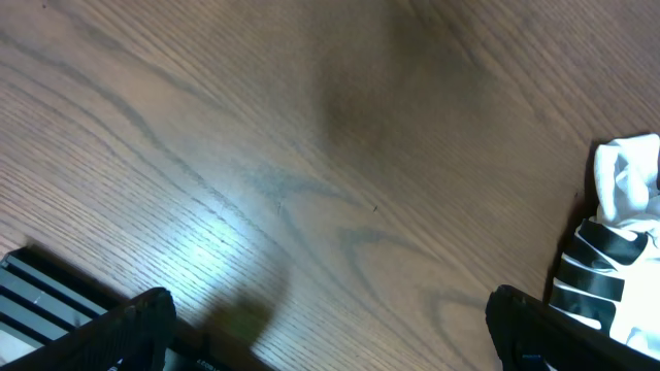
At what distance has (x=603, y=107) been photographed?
0.36 m

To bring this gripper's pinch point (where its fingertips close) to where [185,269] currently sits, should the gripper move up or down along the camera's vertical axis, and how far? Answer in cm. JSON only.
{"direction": "down", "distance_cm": 4.6}

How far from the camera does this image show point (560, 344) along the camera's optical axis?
0.07 meters

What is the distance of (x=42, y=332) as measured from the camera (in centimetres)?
28.8

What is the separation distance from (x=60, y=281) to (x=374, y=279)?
0.949 feet

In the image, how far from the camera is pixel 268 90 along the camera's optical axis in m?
0.32

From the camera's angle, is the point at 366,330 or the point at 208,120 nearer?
the point at 208,120

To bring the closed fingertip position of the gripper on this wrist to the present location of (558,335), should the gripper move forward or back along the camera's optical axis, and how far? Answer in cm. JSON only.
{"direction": "back", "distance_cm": 2.7}

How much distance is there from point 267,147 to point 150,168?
0.11m

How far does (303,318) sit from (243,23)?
291 millimetres

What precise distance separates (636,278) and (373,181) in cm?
29.6

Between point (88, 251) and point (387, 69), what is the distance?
33.2cm

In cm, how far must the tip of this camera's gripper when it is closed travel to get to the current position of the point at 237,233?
24.6

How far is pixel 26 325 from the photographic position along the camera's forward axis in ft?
0.94

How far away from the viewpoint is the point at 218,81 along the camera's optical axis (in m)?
0.31

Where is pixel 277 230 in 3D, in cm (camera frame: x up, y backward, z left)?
(-4.3, -32.7, 5.3)

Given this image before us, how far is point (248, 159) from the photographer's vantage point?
31.9 centimetres

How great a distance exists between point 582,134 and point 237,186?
0.36 meters

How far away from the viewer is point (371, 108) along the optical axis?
0.33 m

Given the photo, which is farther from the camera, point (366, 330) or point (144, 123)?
point (366, 330)

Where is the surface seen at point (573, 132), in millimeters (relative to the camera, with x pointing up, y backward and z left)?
(58, -355, -259)

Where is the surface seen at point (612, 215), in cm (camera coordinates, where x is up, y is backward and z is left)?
(-3.1, -34.7, -29.3)

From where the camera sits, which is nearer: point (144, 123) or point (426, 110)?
point (144, 123)

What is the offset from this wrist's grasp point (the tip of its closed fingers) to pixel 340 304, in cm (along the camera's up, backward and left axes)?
(-8.7, -24.6, -1.0)

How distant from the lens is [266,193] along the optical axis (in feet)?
1.06
